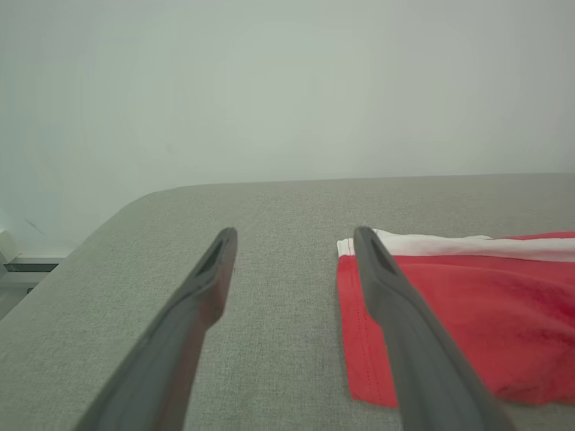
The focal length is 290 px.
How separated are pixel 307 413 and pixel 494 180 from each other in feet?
1.472

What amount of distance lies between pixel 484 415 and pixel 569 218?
0.420 meters

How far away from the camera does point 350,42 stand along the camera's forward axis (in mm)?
546

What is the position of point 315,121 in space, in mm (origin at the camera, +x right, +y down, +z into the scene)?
(60, -198, 615)

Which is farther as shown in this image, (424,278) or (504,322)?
(424,278)

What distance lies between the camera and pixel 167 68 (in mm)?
588

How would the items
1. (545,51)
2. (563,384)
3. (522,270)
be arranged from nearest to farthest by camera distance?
(563,384) → (522,270) → (545,51)

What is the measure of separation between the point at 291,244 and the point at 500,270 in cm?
19.4

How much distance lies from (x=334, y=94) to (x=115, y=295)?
1.699 ft

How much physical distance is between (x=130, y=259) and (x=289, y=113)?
425 mm

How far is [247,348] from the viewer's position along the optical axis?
22.3 centimetres

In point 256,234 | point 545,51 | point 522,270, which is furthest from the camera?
point 545,51

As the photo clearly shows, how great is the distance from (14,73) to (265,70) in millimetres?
545

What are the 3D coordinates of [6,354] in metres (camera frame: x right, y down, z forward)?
(-0.246, 0.122, 0.239)

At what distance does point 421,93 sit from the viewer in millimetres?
577

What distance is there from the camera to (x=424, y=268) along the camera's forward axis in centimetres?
24.3

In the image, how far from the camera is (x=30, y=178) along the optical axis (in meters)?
0.722

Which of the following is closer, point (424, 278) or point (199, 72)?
point (424, 278)

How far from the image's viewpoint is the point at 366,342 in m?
0.209

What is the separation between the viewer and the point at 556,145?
603mm

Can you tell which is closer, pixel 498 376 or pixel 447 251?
pixel 498 376

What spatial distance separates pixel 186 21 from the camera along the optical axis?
1.801 feet

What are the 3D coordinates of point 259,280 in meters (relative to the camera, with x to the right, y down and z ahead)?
(-0.027, 0.063, 0.280)
